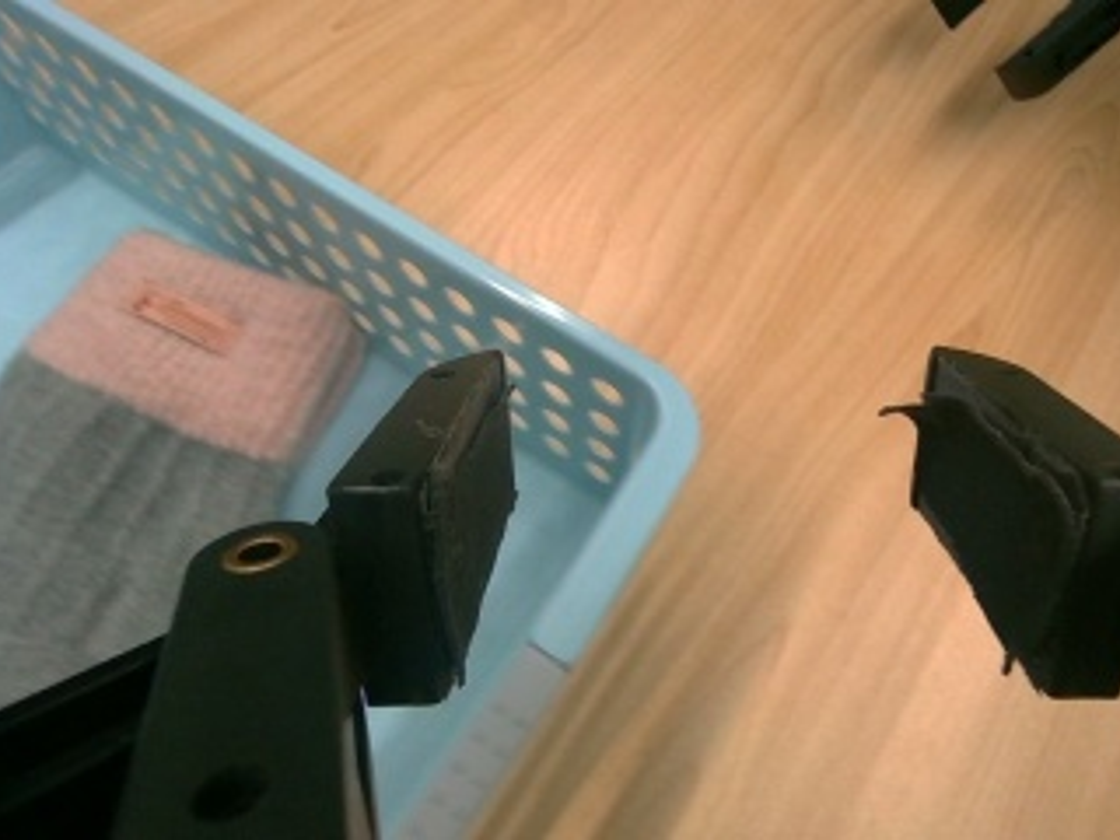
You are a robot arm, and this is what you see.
Operator: Suppose someone pokes the pink ribbed cuff so it slides right in the picture; does it go away from the centre or toward the centre of the frame?
Robot: toward the centre
Operator: Right or left: which direction should I push the pink ribbed cuff to close its gap with the photo's centre line?
Robot: right
Operator: Which way, right or left, should the robot turn its wrist to bring the knitted sock at (152,414) to the middle of the picture?
Robot: left
